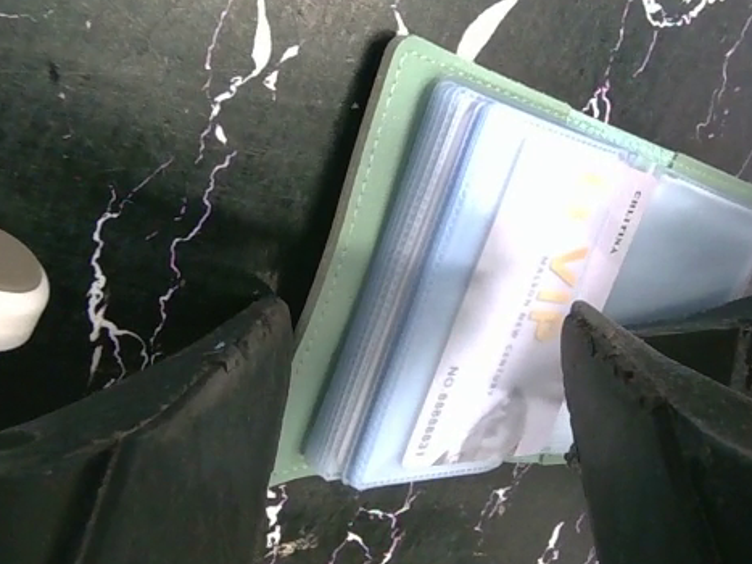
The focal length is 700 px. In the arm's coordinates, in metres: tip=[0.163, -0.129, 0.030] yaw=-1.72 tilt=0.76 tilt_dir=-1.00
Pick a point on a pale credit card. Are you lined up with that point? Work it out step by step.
Pale credit card: pixel (537, 306)
Going straight down, the gripper lands at: (410, 304)
Gap right in the image ≈ 0.036 m
Gap up in the image ≈ -0.011 m
Image right, in the arm's axes = (cos(yaw), sin(yaw)) = (cos(-1.72), sin(-1.72)) = (-0.149, -0.989)
Image up, in the arm's axes = (-sin(yaw), cos(yaw)) = (0.989, -0.149)
Move = gap right * image right + gap up * image up = 0.036 * (-0.149, -0.989) + (-0.011) * (0.989, -0.149) = (-0.016, -0.034) m
Goal = tip + move = (0.163, -0.129) + (-0.016, -0.034) = (0.147, -0.163) m
Length of the move = sqrt((-0.016)^2 + (-0.034)^2) = 0.038 m
Lined up (within 0.02 m)? 0.038 >= 0.02, so no
